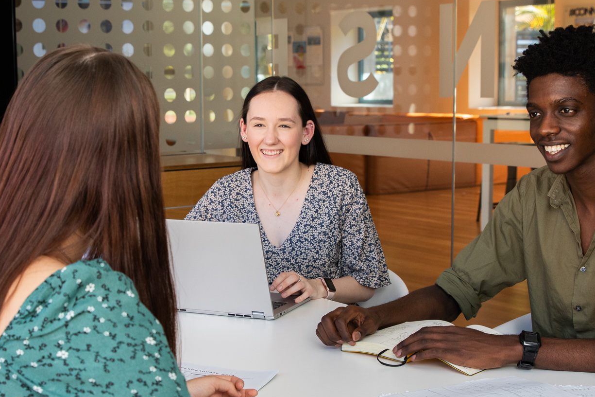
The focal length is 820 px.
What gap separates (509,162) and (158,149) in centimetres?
296

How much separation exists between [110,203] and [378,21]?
3.55m

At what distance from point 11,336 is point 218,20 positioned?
4.43m

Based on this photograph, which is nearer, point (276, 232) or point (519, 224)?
point (519, 224)

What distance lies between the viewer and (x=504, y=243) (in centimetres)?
221

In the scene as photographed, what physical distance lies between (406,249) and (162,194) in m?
3.50

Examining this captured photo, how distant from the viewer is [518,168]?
373 cm

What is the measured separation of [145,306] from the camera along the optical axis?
99cm

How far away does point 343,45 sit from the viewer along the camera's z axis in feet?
14.9

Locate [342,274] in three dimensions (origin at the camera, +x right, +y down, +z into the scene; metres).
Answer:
(0.14, 0.24, 2.63)

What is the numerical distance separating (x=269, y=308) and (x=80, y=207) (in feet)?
3.51

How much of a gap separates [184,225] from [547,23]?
2.26 meters

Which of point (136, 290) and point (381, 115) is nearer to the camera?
point (136, 290)

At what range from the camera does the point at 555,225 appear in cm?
207

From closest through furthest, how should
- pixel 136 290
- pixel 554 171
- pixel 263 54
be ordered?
pixel 136 290, pixel 554 171, pixel 263 54

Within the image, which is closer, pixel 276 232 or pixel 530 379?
pixel 530 379

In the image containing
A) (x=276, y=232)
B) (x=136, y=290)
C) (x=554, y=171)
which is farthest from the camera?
(x=276, y=232)

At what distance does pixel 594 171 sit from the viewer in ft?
6.46

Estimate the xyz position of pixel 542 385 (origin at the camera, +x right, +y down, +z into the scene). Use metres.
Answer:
(0.44, 0.34, 1.51)

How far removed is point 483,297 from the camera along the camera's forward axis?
223 centimetres

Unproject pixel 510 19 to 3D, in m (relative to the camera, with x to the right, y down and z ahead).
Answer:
(0.94, -0.80, 3.74)

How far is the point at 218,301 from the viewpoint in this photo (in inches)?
79.6

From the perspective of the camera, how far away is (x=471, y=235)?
413 cm
